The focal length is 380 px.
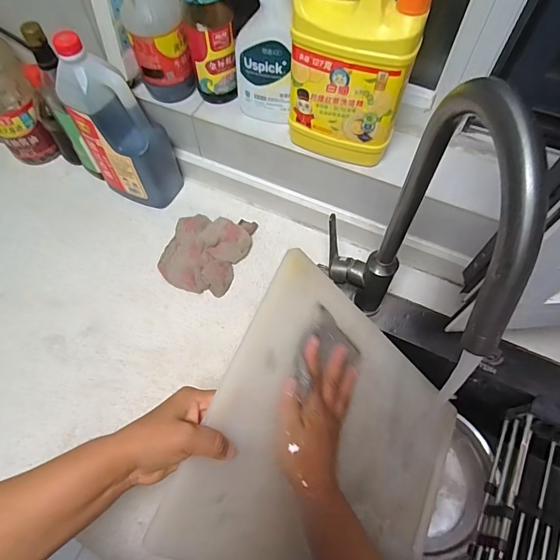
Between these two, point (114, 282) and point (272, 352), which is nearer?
point (272, 352)

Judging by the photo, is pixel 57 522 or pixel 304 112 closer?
pixel 57 522

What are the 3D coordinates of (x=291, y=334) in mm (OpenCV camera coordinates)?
(11, 61, 408)

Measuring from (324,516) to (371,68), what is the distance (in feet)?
1.54

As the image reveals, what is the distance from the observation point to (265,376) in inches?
15.08

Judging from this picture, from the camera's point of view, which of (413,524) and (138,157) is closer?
(413,524)

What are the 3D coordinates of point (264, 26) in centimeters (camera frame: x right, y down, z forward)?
(-2.3, -32.0, 52.1)

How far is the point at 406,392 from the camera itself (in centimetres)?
54.8

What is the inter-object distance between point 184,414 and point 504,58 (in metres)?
0.55

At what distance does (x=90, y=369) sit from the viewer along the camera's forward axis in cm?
55.3

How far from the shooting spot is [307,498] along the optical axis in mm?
341

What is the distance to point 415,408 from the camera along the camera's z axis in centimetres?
55.3

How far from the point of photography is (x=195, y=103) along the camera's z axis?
2.130 ft

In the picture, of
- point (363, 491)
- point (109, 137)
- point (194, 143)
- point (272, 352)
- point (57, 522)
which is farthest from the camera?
point (194, 143)

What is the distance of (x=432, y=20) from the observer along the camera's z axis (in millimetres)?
610

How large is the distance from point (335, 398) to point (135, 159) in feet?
1.57

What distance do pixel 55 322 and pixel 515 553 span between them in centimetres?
75.5

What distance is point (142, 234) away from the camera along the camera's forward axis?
2.228ft

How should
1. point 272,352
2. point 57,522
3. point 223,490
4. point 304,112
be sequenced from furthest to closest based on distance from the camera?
1. point 304,112
2. point 272,352
3. point 223,490
4. point 57,522

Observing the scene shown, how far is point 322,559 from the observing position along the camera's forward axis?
319mm

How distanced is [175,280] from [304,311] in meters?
0.29

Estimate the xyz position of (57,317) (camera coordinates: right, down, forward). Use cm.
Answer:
(-35.6, 6.2, 59.2)

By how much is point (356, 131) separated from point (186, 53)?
29.3 centimetres
